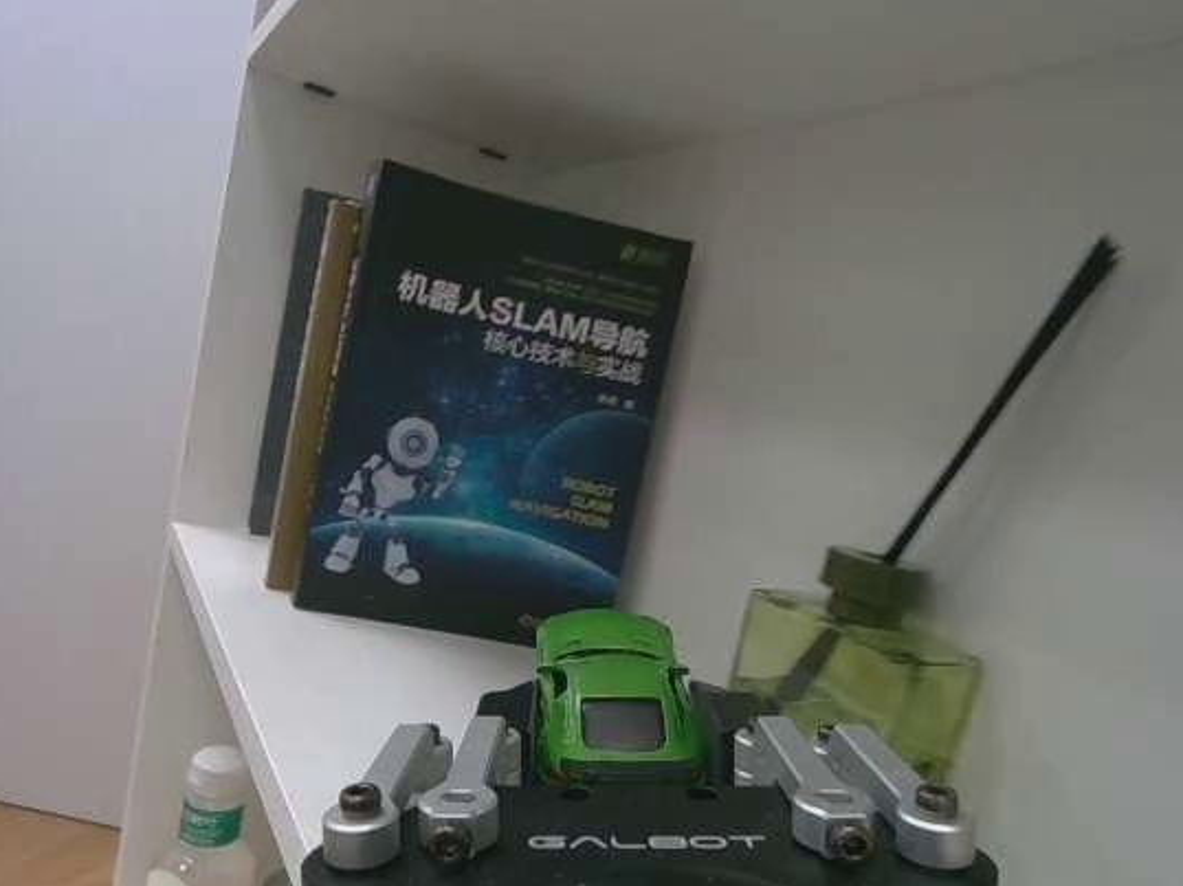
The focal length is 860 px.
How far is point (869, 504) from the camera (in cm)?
39.2
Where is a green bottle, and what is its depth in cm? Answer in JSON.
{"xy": [841, 660], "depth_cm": 34.4}
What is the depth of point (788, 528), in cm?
43.3
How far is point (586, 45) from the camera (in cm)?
41.8
